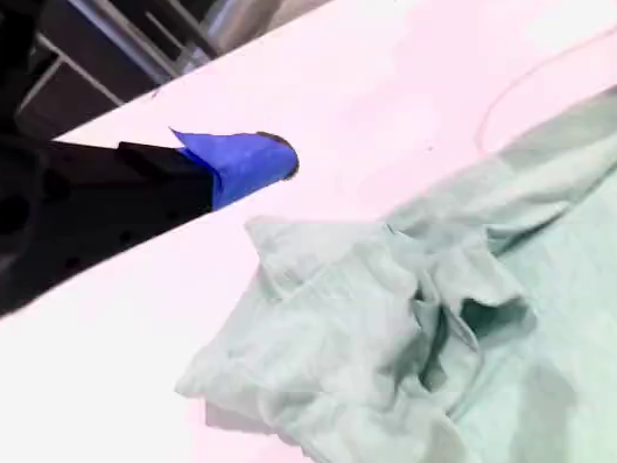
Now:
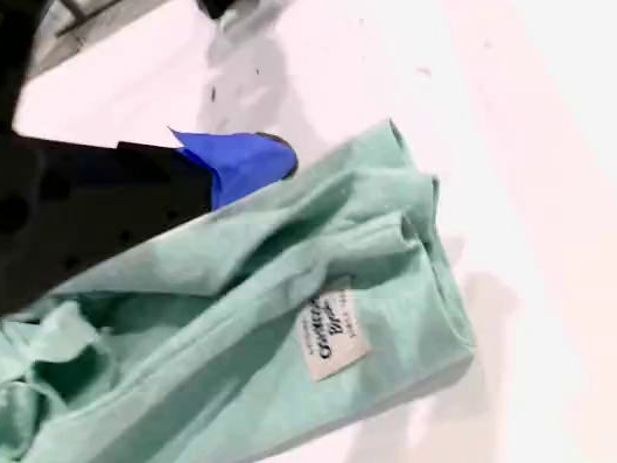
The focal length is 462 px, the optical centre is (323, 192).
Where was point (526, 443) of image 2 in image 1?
out of view
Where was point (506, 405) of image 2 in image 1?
out of view
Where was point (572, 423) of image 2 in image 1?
out of view
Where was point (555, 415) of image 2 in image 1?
out of view
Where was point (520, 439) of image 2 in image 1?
out of view
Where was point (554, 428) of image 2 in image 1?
out of view
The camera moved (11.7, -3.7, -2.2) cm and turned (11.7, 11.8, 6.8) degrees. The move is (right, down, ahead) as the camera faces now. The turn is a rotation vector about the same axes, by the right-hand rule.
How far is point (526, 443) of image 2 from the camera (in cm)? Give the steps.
In image 1: out of view, so can't triangulate
Estimated depth ≈ 8.9 cm
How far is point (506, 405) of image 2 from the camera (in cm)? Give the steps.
In image 1: out of view, so can't triangulate
Estimated depth ≈ 9.4 cm
